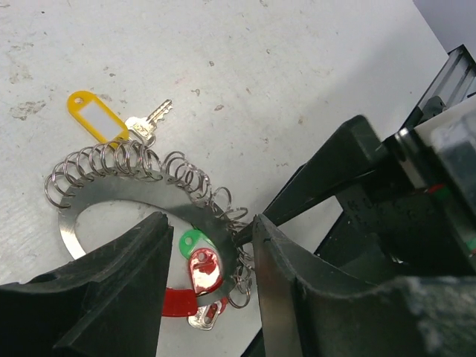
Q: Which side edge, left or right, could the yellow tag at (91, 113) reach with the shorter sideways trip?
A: left
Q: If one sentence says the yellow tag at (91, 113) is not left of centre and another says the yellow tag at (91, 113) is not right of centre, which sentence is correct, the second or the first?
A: the second
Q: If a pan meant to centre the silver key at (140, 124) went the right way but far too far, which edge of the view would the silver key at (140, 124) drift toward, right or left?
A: right
